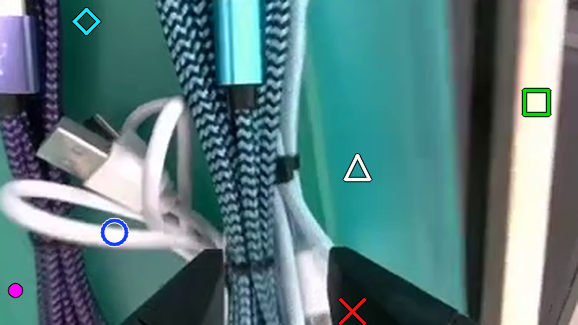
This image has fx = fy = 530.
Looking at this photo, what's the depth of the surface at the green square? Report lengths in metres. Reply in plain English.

About 0.142 metres from the camera.

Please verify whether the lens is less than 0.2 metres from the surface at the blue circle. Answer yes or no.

Yes

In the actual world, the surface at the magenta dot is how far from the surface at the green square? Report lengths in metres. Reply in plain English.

0.147 metres

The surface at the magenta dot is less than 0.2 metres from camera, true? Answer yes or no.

Yes

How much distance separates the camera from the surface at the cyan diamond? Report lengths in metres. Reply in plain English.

I'd say 0.124 metres.

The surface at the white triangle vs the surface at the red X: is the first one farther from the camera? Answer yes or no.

Yes

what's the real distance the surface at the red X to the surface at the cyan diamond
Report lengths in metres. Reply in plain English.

Just about 0.090 metres.

